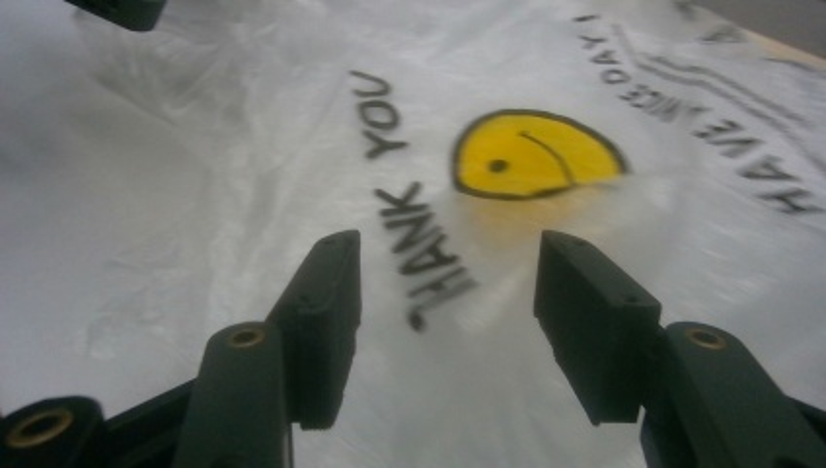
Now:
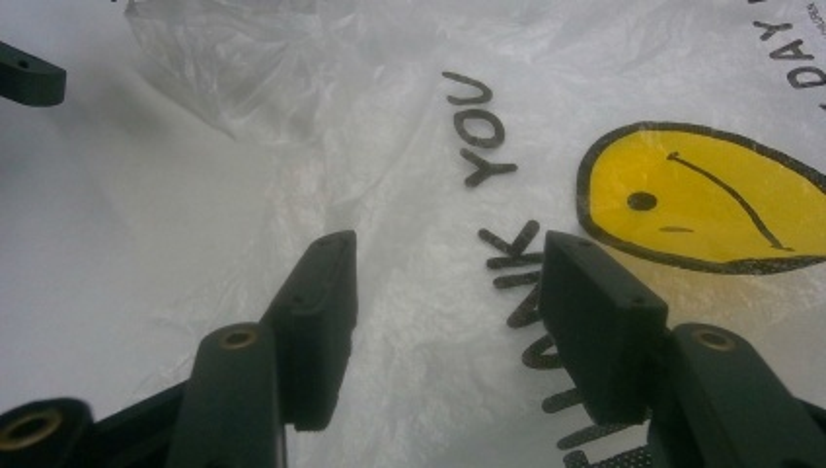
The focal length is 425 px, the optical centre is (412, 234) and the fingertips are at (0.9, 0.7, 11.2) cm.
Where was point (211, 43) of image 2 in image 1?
[152, 45]
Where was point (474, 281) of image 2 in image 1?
[369, 225]
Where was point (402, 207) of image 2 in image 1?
[314, 173]
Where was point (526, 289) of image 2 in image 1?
[409, 228]
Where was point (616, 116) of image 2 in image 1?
[485, 105]
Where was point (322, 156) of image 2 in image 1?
[250, 137]
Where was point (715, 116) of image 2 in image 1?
[555, 104]
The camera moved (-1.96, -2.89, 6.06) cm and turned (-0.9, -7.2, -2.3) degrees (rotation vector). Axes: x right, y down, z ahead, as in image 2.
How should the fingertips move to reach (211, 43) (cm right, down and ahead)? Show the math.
Match in image 1: (152, 45)
Lens distortion: small, but the point shifts too little to triangulate reliably
Depth ≈ 27.5 cm
Right of the camera = (x - centre x) · depth / focal length = (211 - 412) · 27.5 / 425 = -13.0 cm
Down from the camera = (y - centre y) · depth / focal length = (43 - 234) · 27.5 / 425 = -12.4 cm
From the fingertips = (right, down, depth) - fingertips = (-13.0, -12.4, 27.5) - (0.9, 0.7, 11.2) = (-13.9, -13.1, 16.3) cm
If I closed now, would that point be between the fingertips? no
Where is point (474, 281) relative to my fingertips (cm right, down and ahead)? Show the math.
Match in image 1: (369, 225)
Lens distortion: small
Corrected for the turn = (369, 225) rotated by (0.9, 7.2, 2.3) degrees = (423, 218)
Shift in y = 218 - 281 = -63 px
Pixels from centre = 218 - 234 = -16 px
Depth = (focal length · move down - pixels from centre · move ahead) / shift = (425 · (-2.89) - (-16) · 6.06) / (-63) = (-1228.25 - (-96.96)) / (-63) = -1131.29 / (-63) = 18.0 cm
Right of the camera = (x - centre x) · depth / focal length = (474 - 412) · 18.0 / 425 = 2.6 cm
Down from the camera = (y - centre y) · depth / focal length = (281 - 234) · 18.0 / 425 = 2.0 cm
From the fingertips = (right, down, depth) - fingertips = (2.6, 2.0, 18.0) - (0.9, 0.7, 11.2) = (1.7, 1.3, 6.8) cm
If I closed now, would that point be between the fingertips? no
